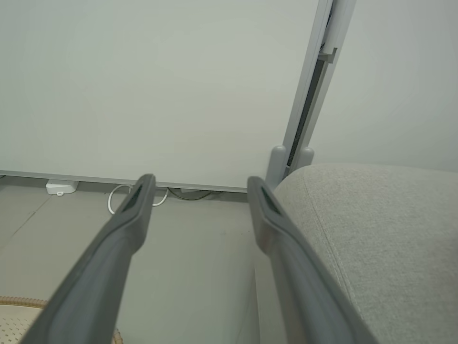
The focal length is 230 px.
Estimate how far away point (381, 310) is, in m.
0.189
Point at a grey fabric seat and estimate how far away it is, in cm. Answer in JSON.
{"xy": [388, 219], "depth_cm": 26.5}
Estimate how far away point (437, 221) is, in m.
0.255
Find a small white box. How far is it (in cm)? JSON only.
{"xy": [59, 187], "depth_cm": 79.7}
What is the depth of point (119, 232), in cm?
7.3
